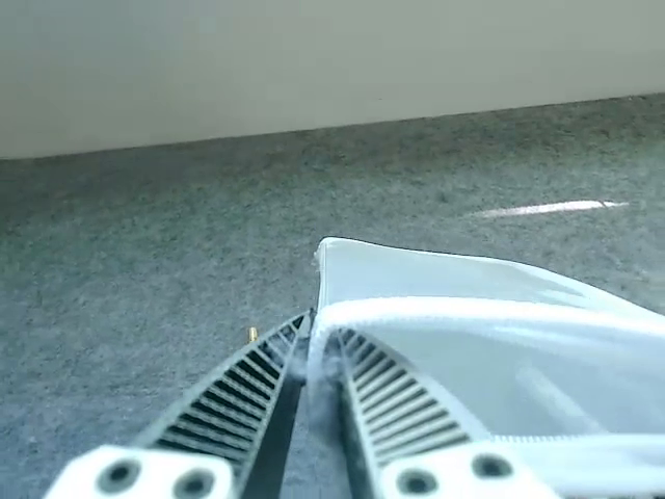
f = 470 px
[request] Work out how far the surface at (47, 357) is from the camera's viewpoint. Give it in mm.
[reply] It's about 317 mm away.
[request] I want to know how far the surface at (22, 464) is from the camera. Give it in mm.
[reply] Maybe 266 mm.
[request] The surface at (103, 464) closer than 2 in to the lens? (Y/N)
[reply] N
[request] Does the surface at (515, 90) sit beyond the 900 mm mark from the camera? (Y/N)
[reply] N
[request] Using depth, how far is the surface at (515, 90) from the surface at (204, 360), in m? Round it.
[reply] About 0.39 m.
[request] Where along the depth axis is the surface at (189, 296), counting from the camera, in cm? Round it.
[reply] It's roughly 34 cm from the lens.
